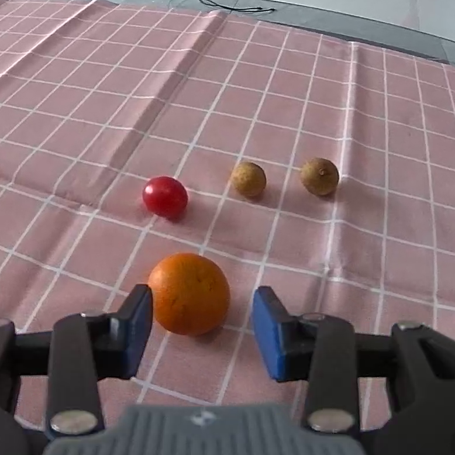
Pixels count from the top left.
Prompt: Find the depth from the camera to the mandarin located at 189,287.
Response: The mandarin located at 189,287 is at a depth of 21.9 cm.

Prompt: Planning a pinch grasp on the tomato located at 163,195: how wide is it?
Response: The tomato located at 163,195 measures 3.0 cm across.

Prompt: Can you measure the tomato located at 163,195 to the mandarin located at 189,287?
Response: Straight-line distance, the tomato located at 163,195 to the mandarin located at 189,287: 8.2 cm.

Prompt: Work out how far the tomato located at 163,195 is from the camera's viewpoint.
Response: The z-distance from the camera to the tomato located at 163,195 is 28.4 cm.

